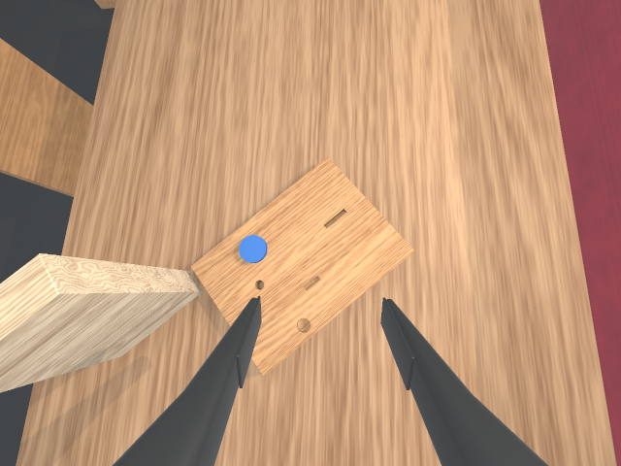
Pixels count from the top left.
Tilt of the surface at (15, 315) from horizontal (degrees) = 0
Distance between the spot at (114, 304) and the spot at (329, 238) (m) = 0.20
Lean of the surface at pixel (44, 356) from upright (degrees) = 0
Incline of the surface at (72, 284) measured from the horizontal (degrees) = 90
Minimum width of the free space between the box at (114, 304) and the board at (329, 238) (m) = 0.01
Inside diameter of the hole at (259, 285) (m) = 0.01
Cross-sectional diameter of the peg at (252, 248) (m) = 0.03
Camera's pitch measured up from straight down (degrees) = 14
